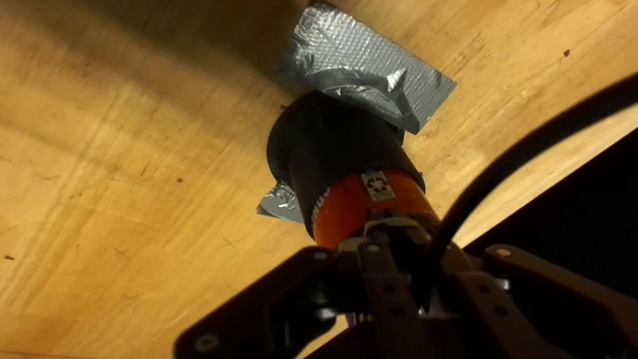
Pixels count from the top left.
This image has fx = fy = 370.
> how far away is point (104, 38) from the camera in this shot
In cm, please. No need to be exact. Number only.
19
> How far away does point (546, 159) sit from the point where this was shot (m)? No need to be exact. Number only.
0.36
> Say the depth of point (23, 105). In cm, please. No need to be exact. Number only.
21
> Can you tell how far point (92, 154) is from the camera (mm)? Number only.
238
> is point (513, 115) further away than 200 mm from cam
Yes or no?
Yes.
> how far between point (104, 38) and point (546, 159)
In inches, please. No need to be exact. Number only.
15
